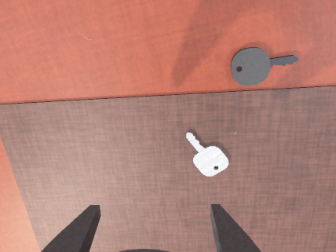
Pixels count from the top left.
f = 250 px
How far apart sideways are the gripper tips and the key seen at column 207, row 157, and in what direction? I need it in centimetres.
Right 3.9 cm.
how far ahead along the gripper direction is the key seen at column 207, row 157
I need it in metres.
About 0.053 m.
